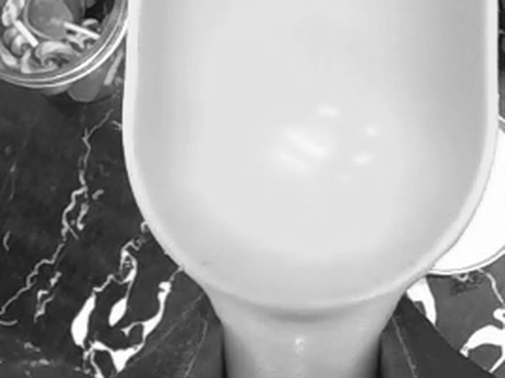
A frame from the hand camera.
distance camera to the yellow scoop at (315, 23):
15 cm
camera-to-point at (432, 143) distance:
13 cm
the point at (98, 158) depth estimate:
43 cm
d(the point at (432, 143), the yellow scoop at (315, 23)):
3 cm
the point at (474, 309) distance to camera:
39 cm
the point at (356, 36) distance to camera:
14 cm
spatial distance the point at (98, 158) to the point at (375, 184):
31 cm
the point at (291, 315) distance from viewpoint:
11 cm
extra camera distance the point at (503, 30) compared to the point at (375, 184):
24 cm
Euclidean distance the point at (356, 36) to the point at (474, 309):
28 cm
